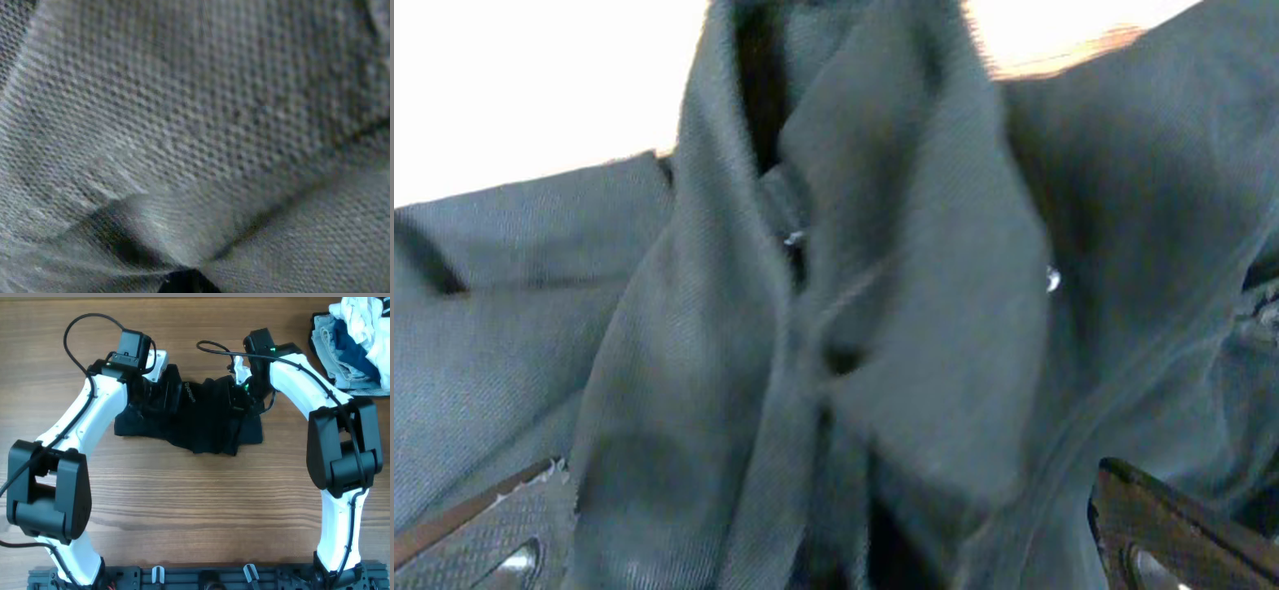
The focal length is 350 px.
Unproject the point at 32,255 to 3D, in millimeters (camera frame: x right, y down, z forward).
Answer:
(-38, 26, 80)

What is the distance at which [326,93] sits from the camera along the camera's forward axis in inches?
1.93

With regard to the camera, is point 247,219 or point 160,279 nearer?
point 247,219

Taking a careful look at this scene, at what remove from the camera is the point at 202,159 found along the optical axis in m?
0.05

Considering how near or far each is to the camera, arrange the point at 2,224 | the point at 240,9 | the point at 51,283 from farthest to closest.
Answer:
the point at 51,283 > the point at 2,224 > the point at 240,9

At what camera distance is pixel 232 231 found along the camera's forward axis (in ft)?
0.20

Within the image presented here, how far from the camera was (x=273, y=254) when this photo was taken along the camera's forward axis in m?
0.07

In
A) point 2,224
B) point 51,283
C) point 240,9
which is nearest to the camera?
point 240,9

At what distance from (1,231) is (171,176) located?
41 mm

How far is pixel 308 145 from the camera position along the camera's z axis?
5.1 centimetres

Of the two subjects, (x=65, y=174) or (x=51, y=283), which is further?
(x=51, y=283)

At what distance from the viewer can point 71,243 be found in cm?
7.4

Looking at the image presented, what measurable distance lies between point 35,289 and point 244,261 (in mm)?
60

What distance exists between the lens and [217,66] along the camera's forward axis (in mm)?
50

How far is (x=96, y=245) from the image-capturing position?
2.91 inches

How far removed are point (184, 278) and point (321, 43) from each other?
6.3 centimetres

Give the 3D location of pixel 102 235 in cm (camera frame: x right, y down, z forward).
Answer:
(-2.0, 1.9, 7.3)

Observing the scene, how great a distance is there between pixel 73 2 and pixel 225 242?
47 mm

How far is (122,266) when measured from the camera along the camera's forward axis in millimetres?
78

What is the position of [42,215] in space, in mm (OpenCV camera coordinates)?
(-30, 13, 67)

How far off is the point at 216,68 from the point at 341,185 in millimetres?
28

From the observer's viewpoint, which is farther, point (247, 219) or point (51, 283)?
point (51, 283)
